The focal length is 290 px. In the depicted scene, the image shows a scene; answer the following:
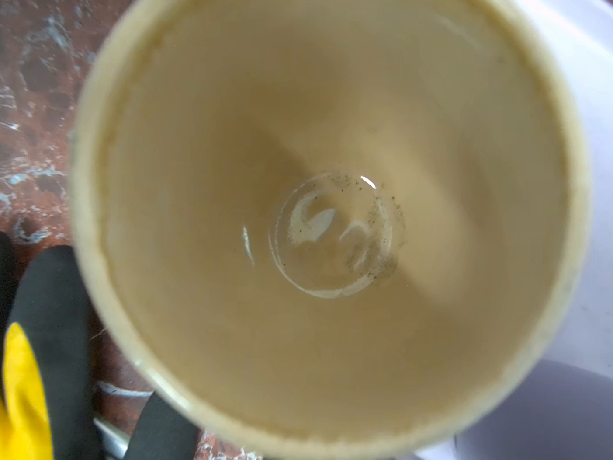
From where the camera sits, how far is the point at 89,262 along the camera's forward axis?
0.050 m

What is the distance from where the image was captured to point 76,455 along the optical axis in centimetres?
13.6

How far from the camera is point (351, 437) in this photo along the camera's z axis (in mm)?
45

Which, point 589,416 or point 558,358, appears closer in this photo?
point 589,416

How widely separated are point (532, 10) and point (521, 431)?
0.582 feet

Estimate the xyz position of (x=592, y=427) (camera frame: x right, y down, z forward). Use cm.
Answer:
(9.3, 6.0, 8.9)

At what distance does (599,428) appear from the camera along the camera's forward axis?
8.7cm

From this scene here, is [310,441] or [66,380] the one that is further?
[66,380]

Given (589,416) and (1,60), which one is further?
(1,60)

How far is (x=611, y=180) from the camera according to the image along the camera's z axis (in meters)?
0.140

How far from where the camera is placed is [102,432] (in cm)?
15.5

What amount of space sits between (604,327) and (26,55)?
1.040ft

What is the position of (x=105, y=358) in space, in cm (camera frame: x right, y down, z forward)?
(-10.2, 6.2, 15.6)

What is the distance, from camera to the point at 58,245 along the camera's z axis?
0.479ft

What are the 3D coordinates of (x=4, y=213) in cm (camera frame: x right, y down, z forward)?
(-15.2, -0.7, 16.0)

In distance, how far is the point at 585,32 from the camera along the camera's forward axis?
13.9cm

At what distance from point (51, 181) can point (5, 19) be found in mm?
78

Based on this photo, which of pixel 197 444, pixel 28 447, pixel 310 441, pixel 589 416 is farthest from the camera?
pixel 197 444

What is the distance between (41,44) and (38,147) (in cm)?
4.8

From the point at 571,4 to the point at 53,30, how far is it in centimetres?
25.0

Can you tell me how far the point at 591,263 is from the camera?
140 mm

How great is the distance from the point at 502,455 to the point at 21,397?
19.6 centimetres

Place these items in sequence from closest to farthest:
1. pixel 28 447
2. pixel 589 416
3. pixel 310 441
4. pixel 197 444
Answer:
1. pixel 310 441
2. pixel 589 416
3. pixel 28 447
4. pixel 197 444
